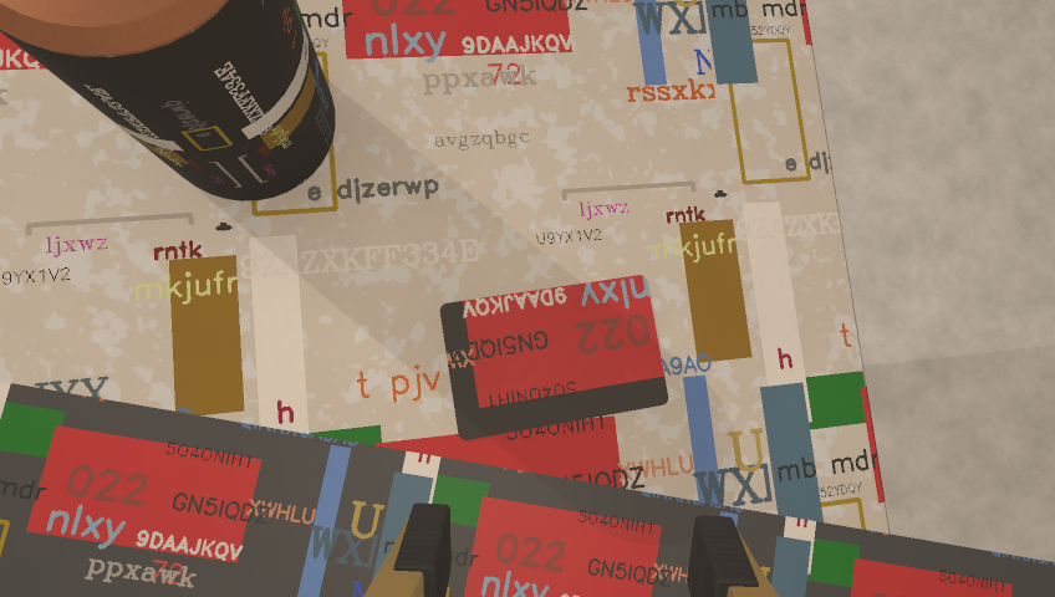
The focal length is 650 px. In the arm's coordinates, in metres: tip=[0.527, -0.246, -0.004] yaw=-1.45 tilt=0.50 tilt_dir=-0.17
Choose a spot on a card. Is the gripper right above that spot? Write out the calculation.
Card: at (553, 356)
Going straight down, the gripper lands at: (530, 495)
Offset right in the image ≈ 0.007 m
Offset up in the image ≈ 0.055 m
Image right, in the arm's axes = (cos(yaw), sin(yaw)) = (cos(-1.45), sin(-1.45)) = (0.121, -0.993)
Image up, in the arm's axes = (-sin(yaw), cos(yaw)) = (0.993, 0.121)
Move = offset right × image right + offset up × image up = 0.007 × (0.121, -0.993) + 0.055 × (0.993, 0.121) = (0.055, 0.000) m
Target = tip + move = (0.527, -0.246) + (0.055, 0.000) = (0.582, -0.246) m
Length of the move = √(0.055² + 0.000²) = 0.055 m
Lined up (within 0.02 m)? 0.055 ≥ 0.02, so no
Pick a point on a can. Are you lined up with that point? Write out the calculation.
Can: at (193, 82)
Going straight down, the gripper lands at: (530, 495)
Offset right in the image ≈ -0.101 m
Offset up in the image ≈ 0.112 m
Image right, in the arm's axes = (cos(yaw), sin(yaw)) = (cos(-1.45), sin(-1.45)) = (0.121, -0.993)
Image up, in the arm's axes = (-sin(yaw), cos(yaw)) = (0.993, 0.121)
Move = offset right × image right + offset up × image up = -0.101 × (0.121, -0.993) + 0.112 × (0.993, 0.121) = (0.099, 0.114) m
Target = tip + move = (0.527, -0.246) + (0.099, 0.114) = (0.626, -0.132) m
Length of the move = √(0.099² + 0.114²) = 0.151 m
Lined up (within 0.02 m)? 0.151 ≥ 0.02, so no
